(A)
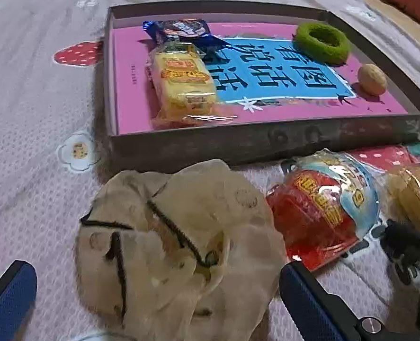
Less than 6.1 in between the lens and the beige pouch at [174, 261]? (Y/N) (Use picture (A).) Y
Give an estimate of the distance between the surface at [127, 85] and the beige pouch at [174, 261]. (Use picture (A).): 7.0 in
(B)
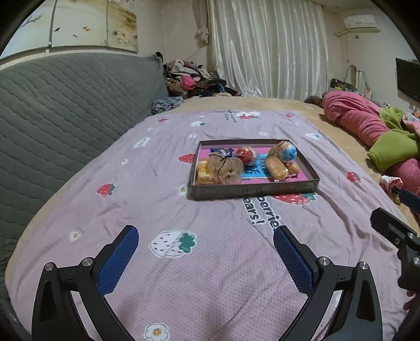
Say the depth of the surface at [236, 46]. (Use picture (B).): 73.6 in
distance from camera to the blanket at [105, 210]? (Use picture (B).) 12.3 in
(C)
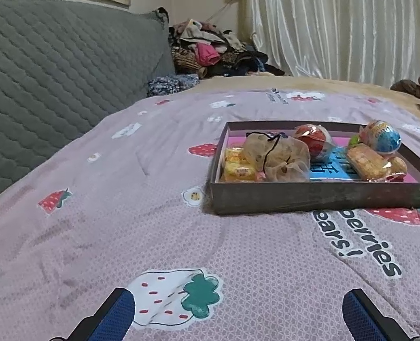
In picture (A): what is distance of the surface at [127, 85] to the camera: 9.2 in
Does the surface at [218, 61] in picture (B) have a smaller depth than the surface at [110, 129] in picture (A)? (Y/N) N
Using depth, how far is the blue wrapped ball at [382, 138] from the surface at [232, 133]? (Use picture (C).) 10.4 in
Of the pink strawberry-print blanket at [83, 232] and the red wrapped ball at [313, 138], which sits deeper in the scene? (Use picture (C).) the red wrapped ball
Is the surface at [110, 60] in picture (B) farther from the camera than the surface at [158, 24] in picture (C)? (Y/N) N
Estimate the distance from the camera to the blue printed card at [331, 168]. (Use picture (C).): 12.8 in
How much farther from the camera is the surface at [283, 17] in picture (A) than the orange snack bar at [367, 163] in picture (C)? 2.9 in
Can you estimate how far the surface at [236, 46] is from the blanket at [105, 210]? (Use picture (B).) 108.2 in
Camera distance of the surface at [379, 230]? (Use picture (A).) 6.4 in
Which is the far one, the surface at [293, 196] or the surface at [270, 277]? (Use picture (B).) the surface at [293, 196]
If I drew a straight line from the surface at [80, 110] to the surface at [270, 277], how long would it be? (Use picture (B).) 33.5 in
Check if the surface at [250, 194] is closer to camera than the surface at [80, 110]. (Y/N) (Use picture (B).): Y
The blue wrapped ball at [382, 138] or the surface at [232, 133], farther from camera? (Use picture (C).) the surface at [232, 133]
